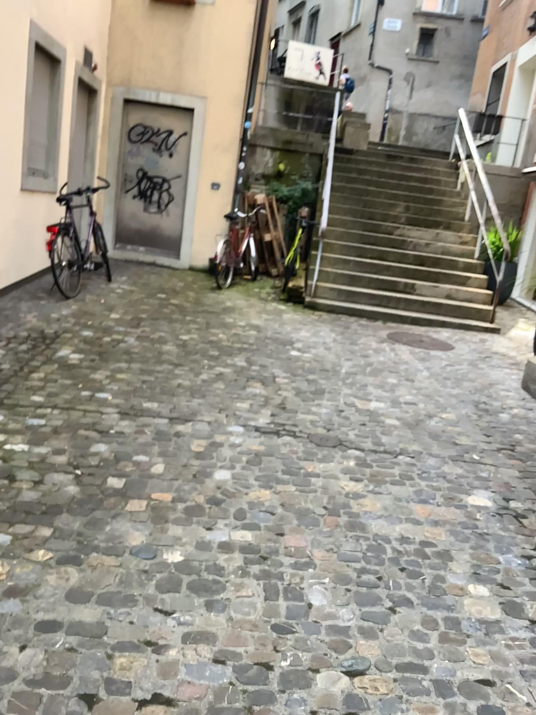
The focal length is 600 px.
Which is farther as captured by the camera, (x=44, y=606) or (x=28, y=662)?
(x=44, y=606)

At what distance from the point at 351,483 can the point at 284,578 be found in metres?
0.87

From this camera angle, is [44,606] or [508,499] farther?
[508,499]

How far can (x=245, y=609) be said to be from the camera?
2.14m

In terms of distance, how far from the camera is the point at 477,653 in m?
2.07

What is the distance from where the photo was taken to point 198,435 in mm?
3385

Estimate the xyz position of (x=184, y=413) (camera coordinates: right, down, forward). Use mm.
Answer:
(-503, 387, 3643)

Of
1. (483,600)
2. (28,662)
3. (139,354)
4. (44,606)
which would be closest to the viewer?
(28,662)

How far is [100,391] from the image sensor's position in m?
3.80

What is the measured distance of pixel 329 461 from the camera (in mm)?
3291

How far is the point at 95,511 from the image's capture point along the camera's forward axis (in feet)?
8.48

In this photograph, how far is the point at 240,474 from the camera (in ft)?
9.96

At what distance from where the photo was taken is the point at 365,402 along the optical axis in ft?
13.8

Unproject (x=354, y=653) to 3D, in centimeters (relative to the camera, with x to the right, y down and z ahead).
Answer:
(29, 102, 201)

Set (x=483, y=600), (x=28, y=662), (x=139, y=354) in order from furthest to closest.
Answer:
1. (x=139, y=354)
2. (x=483, y=600)
3. (x=28, y=662)

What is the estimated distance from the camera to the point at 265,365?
15.3ft

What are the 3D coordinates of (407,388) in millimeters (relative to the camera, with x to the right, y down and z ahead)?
(1078, 296, 4602)

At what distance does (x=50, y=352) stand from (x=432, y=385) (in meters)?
2.92

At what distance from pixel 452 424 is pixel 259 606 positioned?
2269mm

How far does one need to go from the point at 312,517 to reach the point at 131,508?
817 millimetres

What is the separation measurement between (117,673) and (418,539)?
141cm

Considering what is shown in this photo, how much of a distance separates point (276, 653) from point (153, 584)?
526mm
